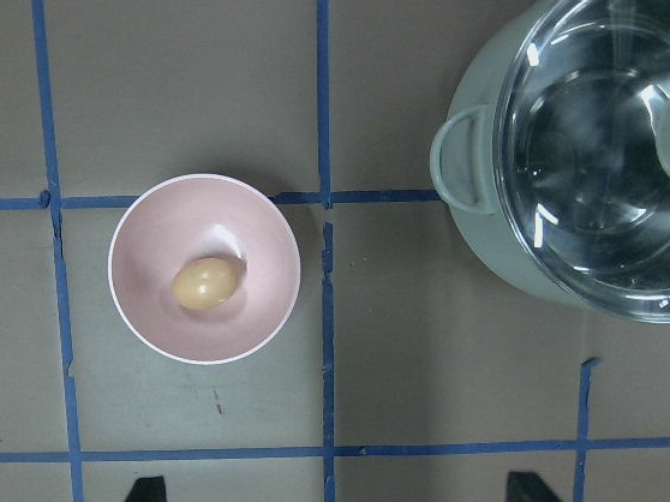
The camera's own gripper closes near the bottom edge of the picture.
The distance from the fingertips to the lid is 40 cm.
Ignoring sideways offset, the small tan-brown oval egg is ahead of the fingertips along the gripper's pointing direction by 31 cm.
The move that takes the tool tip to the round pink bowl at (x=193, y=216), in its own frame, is 10 cm to the left, 8 cm up and 33 cm forward.
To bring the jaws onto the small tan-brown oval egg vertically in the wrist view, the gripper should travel 3 cm up.
